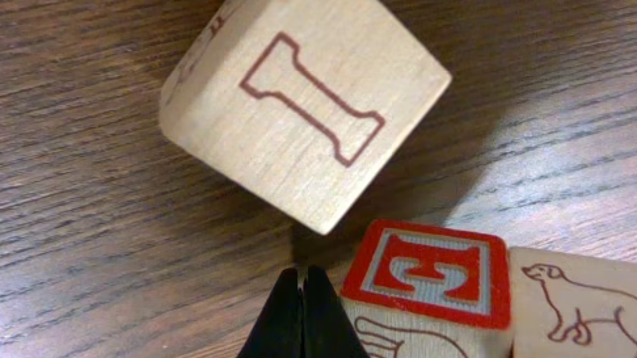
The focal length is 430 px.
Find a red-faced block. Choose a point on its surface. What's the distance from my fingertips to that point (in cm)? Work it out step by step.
Where the fingertips would meet: pixel (304, 290), depth ≈ 9.5 cm
Red-faced block: pixel (426, 287), depth ≈ 8.3 cm
Ahead = object depth - fingertip depth = 8.3 - 9.5 = -1.2 cm
Right of the fingertips ≈ 2.4 cm
Down from the fingertips ≈ -0.5 cm
Straight-line distance = √(ahead² + right² + down²) = √((-1.2)² + 2.4² + (-0.5)²) = 2.7 cm
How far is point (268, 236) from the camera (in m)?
0.097
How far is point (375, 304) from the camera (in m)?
0.080
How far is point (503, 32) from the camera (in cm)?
9.8
